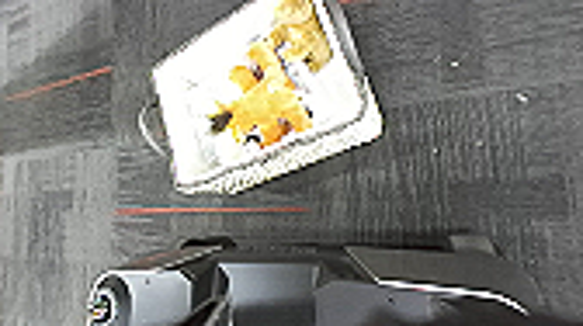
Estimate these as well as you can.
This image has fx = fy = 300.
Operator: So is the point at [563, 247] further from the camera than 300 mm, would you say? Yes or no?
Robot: yes
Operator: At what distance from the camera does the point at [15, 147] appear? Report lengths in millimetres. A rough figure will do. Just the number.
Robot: 1155
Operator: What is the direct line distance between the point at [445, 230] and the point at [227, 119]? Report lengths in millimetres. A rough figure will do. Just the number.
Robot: 446
